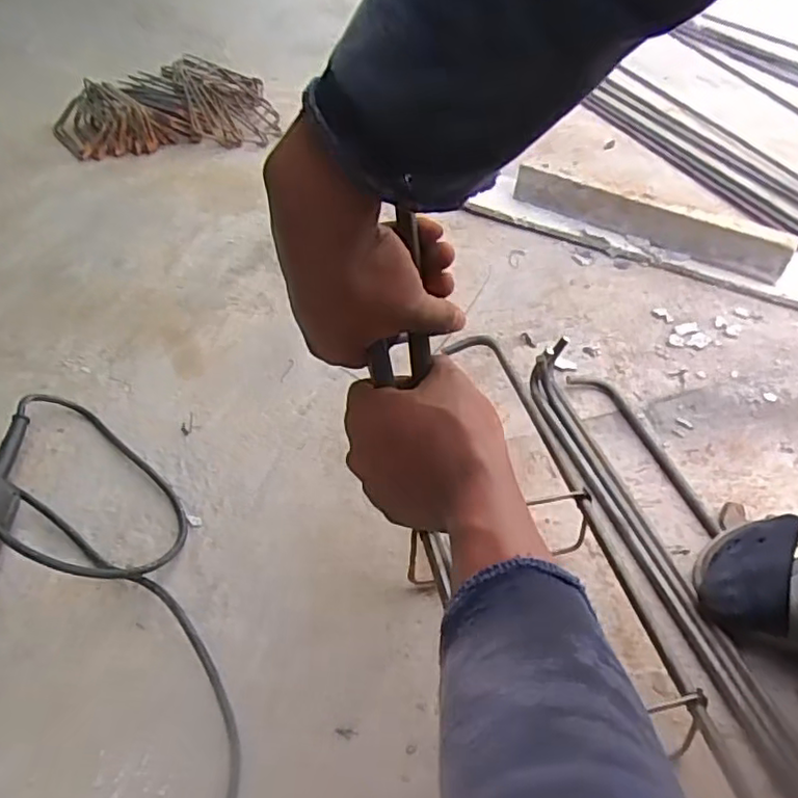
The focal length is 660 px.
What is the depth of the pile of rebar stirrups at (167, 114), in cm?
115.6
